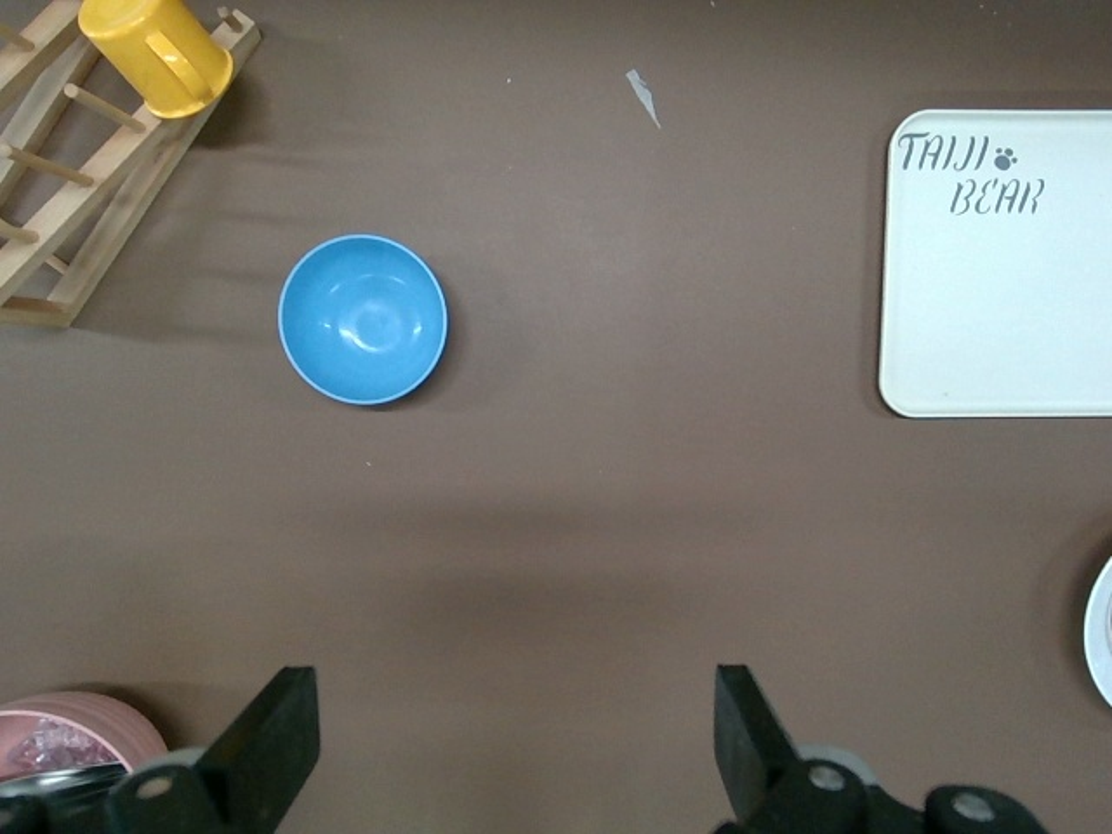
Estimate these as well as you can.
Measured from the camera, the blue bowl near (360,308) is 56.9 cm away.
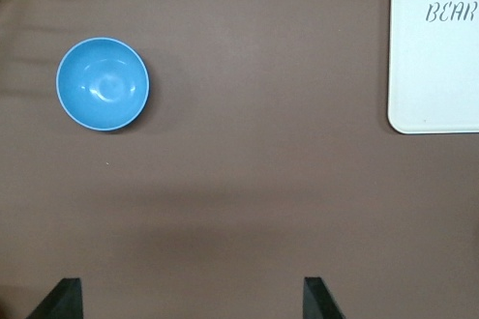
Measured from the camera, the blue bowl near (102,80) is 57.6 cm away.
